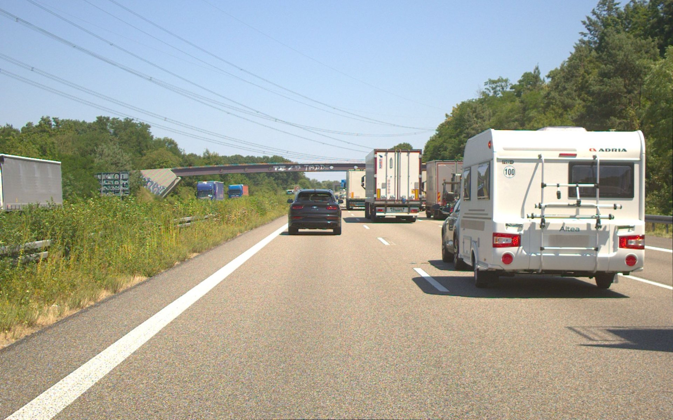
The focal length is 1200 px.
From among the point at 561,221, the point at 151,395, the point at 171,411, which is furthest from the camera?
the point at 561,221

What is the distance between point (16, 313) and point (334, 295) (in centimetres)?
629

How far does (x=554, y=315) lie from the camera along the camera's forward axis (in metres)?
15.3

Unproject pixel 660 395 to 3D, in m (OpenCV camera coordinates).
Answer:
(2.51, 1.45, 9.24)

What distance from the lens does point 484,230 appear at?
783 inches

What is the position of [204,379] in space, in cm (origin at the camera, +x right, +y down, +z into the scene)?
(-107, 142, 991)

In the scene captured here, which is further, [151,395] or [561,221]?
[561,221]

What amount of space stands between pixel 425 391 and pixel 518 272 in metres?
7.27

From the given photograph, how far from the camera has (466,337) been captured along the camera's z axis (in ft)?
42.0

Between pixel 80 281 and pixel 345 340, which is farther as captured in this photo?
pixel 80 281

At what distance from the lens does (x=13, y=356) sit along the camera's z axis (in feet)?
36.6

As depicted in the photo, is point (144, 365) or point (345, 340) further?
point (345, 340)

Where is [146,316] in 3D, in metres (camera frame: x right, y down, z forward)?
(-2.31, 1.35, 14.76)

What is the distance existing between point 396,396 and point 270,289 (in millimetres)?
10101

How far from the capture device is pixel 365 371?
1035 centimetres

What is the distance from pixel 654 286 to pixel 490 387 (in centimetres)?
1123

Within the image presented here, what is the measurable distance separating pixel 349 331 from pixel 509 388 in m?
4.12

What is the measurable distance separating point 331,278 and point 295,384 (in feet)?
39.4

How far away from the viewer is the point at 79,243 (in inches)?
796

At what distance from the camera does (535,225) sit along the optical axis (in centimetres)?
1626

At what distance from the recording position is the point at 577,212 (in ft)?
53.6

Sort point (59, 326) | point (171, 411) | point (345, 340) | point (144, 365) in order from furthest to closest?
1. point (59, 326)
2. point (345, 340)
3. point (144, 365)
4. point (171, 411)

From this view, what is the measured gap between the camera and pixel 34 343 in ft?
39.5
